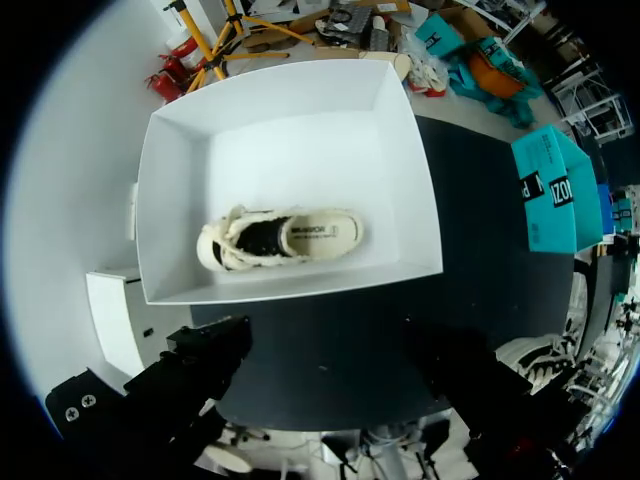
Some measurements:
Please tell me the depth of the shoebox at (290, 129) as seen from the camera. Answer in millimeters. 337mm.
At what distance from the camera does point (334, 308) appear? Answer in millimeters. 345mm.
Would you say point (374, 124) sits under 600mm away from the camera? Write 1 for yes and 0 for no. 1
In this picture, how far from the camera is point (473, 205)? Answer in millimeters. 347mm.
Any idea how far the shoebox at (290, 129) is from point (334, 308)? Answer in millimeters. 324mm.
